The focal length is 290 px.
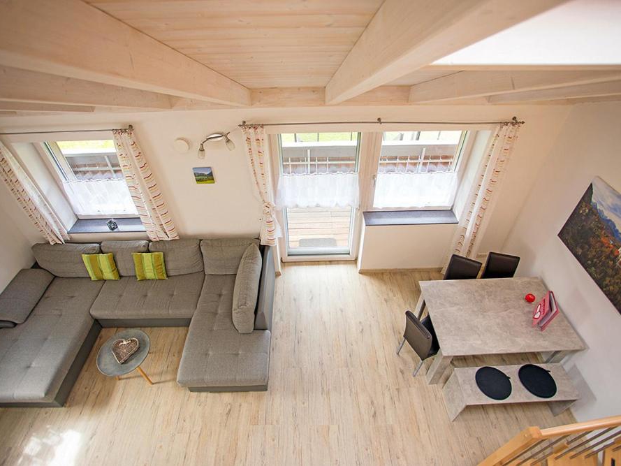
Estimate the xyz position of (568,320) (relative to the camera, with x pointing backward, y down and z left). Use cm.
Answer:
(-271, 81, -238)

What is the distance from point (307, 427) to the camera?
2.70 m

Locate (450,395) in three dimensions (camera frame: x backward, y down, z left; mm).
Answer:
(-2689, 1488, -1288)

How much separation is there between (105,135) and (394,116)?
2.81m

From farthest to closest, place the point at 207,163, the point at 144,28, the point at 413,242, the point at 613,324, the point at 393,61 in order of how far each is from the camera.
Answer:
the point at 413,242
the point at 207,163
the point at 613,324
the point at 144,28
the point at 393,61

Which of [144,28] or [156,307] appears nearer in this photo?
[144,28]

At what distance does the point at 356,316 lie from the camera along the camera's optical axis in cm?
357

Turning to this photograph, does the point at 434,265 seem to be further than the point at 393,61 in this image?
Yes

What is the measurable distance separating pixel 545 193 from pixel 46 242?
5.73m

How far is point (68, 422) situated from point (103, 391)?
0.33 m

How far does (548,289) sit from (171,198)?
4.17m

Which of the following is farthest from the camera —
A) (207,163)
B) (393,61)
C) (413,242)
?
(413,242)

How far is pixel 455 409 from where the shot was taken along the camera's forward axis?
2.62m

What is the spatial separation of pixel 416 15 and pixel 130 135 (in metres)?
3.04

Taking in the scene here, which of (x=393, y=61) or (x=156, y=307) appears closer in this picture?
(x=393, y=61)

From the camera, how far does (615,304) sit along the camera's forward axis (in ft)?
7.47

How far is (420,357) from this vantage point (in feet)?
9.34

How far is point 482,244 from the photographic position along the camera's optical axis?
3.87 metres

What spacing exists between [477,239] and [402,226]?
0.88 metres

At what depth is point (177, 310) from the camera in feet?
10.6

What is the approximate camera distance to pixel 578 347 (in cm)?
251

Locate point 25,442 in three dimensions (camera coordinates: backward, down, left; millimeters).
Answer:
(-2629, 1878, 2553)

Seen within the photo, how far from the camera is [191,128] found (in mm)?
2887
